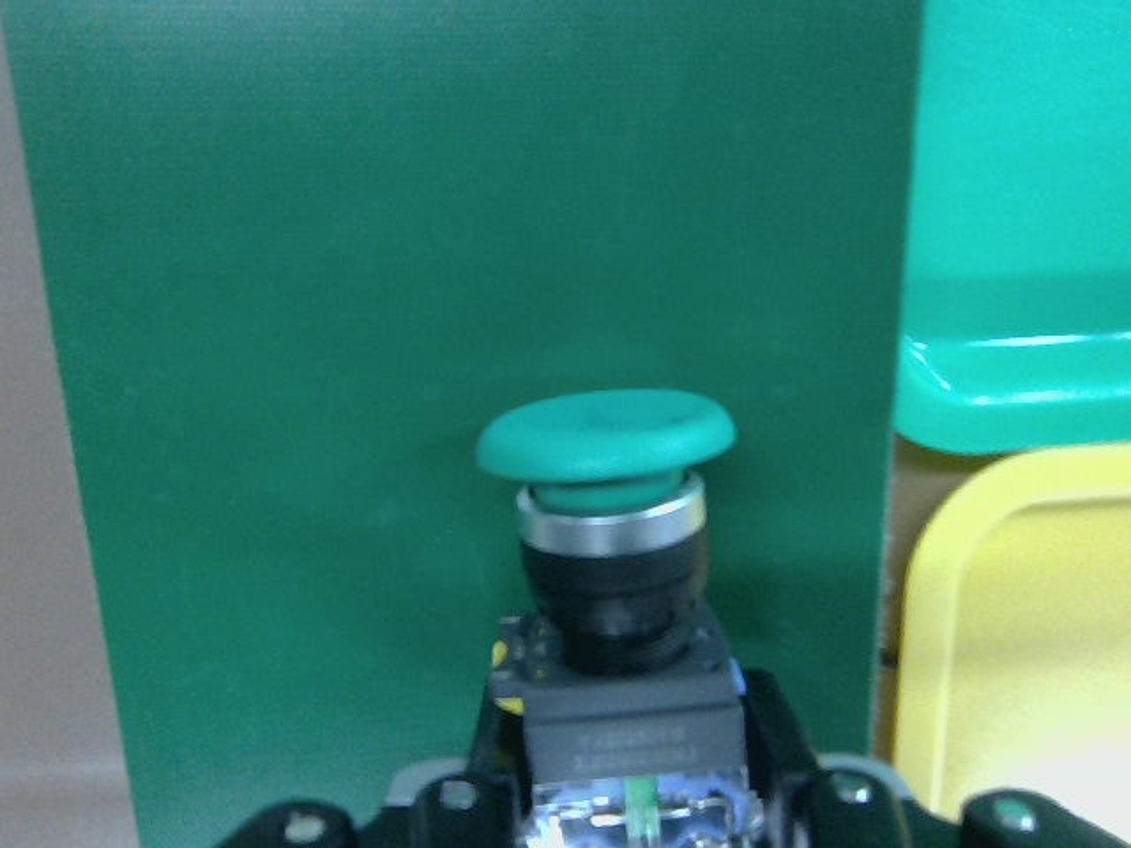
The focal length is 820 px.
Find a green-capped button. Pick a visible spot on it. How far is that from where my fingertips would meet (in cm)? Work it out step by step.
Where the fingertips would meet: pixel (631, 725), depth ≈ 16.0 cm
Green-capped button: pixel (594, 451), depth ≈ 12.7 cm
Forward = object depth − fingertip depth = 12.7 − 16.0 = -3.3 cm
Right of the fingertips ≈ -0.8 cm
Down from the fingertips ≈ -5.5 cm
Straight-line distance = √(forward² + right² + down²) = √((-3.3)² + (-0.8)² + (-5.5)²) = 6.5 cm
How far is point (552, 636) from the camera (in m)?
0.135
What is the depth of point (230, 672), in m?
0.161
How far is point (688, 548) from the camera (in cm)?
12.9
